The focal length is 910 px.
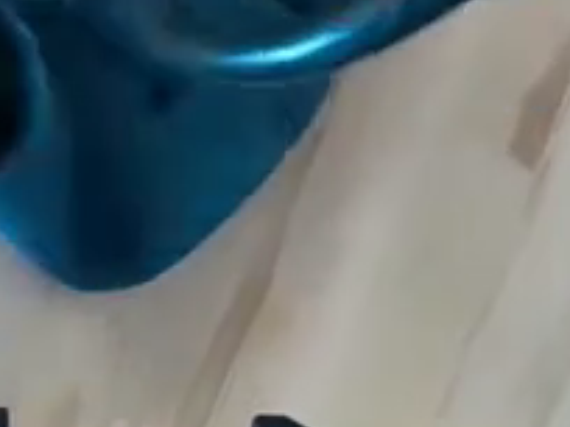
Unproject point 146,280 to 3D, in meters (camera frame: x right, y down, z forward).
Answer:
(-0.046, 0.022, 0.298)

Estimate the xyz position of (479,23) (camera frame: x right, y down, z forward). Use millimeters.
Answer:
(69, -70, 373)

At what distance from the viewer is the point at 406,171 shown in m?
0.35

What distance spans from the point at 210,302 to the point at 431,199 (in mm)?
94

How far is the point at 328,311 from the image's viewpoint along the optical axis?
328 mm

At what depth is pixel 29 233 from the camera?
27.4cm

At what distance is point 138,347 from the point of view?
296 mm

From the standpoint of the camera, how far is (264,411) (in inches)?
12.31

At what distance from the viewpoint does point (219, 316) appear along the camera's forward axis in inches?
12.22

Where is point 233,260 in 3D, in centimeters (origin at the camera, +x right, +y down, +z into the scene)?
(-1.9, 1.6, 31.5)

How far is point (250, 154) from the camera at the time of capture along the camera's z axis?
1.026 ft

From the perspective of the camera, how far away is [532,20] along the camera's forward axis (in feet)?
1.25

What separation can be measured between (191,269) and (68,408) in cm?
6.3

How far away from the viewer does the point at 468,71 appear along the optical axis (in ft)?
1.20

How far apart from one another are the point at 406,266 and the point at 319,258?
0.112 feet

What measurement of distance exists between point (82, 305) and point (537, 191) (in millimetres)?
182

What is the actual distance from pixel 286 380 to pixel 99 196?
0.305ft
